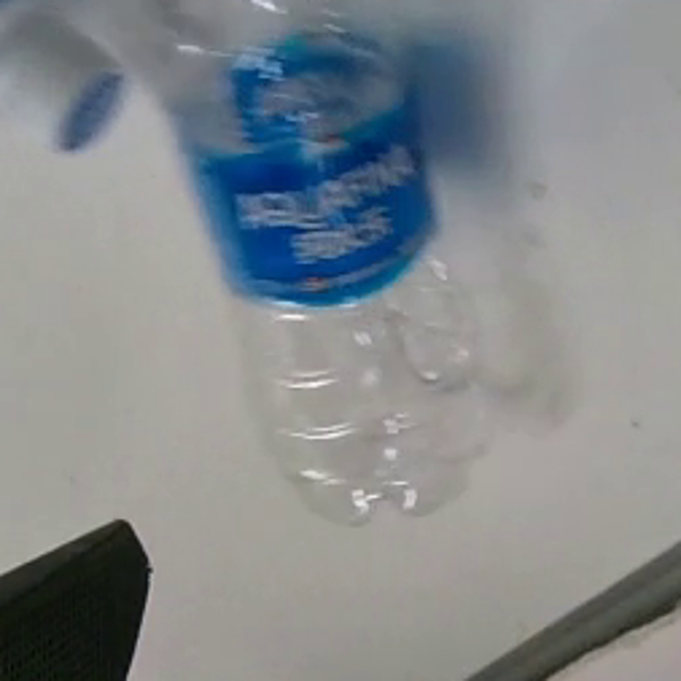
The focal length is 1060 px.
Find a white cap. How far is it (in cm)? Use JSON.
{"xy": [30, 63], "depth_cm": 26.0}
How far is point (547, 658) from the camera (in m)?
0.440
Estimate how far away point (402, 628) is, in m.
0.475
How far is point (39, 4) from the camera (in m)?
0.299
